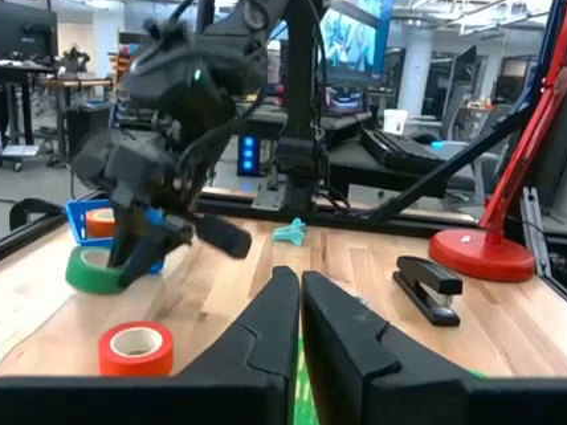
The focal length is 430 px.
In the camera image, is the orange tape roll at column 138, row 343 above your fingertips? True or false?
False.

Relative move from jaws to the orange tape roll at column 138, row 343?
The orange tape roll at column 138, row 343 is 11.5 centimeters to the left, 17.3 centimeters down and 20.8 centimeters forward.

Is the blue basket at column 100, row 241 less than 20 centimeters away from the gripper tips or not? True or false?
false

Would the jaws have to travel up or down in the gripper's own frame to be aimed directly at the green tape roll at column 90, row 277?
For pointing at the green tape roll at column 90, row 277, the required vertical shift in gripper coordinates is down.

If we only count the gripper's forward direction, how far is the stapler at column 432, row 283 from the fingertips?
Approximately 31.6 centimeters.

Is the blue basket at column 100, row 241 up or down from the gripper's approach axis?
For pointing at the blue basket at column 100, row 241, the required vertical shift in the gripper's own frame is down.

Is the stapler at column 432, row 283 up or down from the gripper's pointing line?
To aim directly at the stapler at column 432, row 283, the end effector must shift, in its own frame, down.

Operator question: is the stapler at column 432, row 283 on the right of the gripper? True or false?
true

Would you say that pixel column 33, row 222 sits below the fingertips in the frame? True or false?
False.

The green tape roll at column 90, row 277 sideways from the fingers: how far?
It's 18.2 centimeters to the left.

